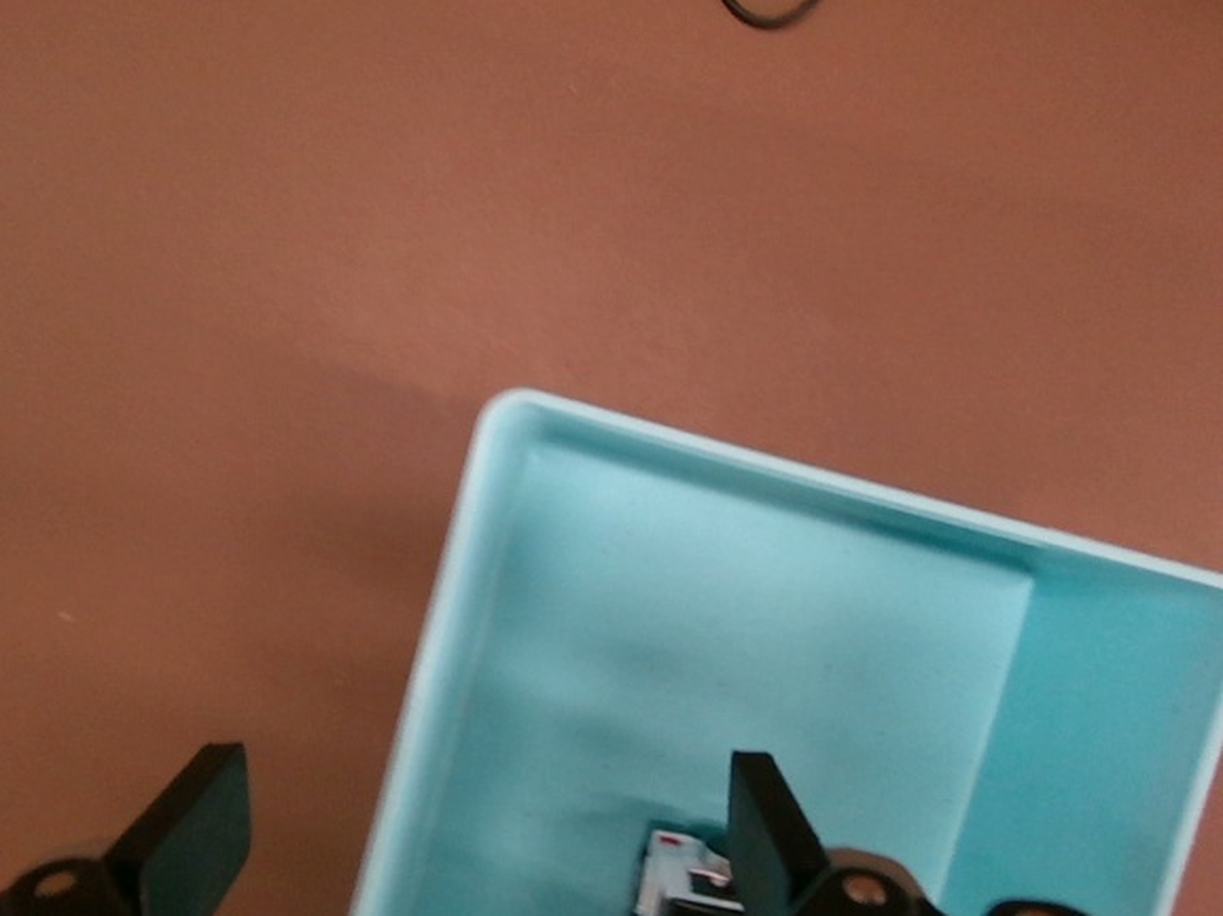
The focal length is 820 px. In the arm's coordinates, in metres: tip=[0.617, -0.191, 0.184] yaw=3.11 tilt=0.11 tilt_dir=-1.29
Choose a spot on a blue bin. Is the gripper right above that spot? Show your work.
Blue bin: at (503, 660)
Spot straight below the gripper: (535, 604)
Offset right in the picture ≈ -0.014 m
Offset up in the picture ≈ -0.023 m
Picture right, in the arm's axes = (cos(yaw), sin(yaw)) = (cos(3.11), sin(3.11)) = (-1.000, 0.032)
Picture up, in the arm's axes = (-sin(yaw), cos(yaw)) = (-0.032, -1.000)
Move = offset right × picture right + offset up × picture up = -0.014 × (-1.000, 0.032) + (-0.023) × (-0.032, -1.000) = (0.015, 0.023) m
New position = tip + move = (0.617, -0.191) + (0.015, 0.023) = (0.632, -0.168) m
Length of the move = √(0.015² + 0.023²) = 0.027 m
Lined up (within 0.02 m)? 0.027 ≥ 0.02, so no
